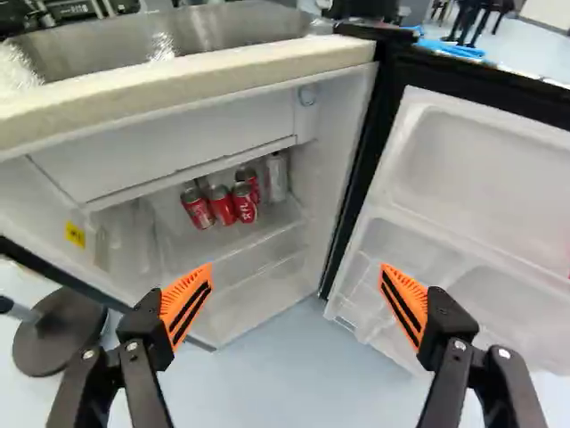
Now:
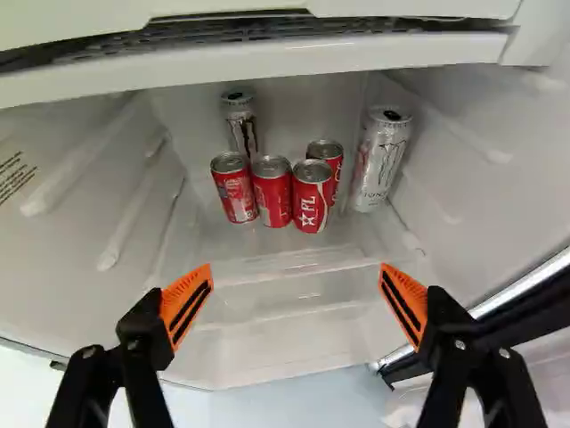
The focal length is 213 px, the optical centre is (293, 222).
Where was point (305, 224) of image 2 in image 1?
[245, 218]
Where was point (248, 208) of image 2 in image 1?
[208, 218]
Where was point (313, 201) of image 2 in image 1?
[246, 205]
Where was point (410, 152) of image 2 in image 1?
[290, 165]
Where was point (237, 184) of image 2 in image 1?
[200, 206]
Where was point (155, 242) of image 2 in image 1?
[156, 254]
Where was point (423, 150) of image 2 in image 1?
[295, 165]
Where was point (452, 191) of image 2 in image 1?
[310, 184]
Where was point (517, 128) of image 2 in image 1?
[317, 160]
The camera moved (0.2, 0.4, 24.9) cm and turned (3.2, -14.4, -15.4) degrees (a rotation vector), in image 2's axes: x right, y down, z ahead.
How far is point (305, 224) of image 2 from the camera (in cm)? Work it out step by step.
Same point in image 1: (245, 218)
Lens distortion: small
With the camera's turn undone = (245, 218) rotated by (-3.2, 14.4, 15.4) degrees = (300, 225)
Shift in x = 300 - 305 = -5 px, too small to triangulate
Estimated depth ≈ 32.2 cm
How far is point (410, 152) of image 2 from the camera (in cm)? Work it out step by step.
Same point in image 1: (290, 165)
Lens distortion: small
With the camera's turn undone = (290, 165) rotated by (-3.2, 14.4, 15.4) degrees = (358, 184)
Shift in x = 358 - 410 = -52 px
Pixels from centre = 358 - 293 = 65 px
Depth = (focal length × move right - pixels from centre × move ahead) / shift = (213 × 0.2 - 65 × 24.9) / (-52) = (42.6 - 1618.5) / (-52) = -1575.9 / (-52) = 30.3 cm
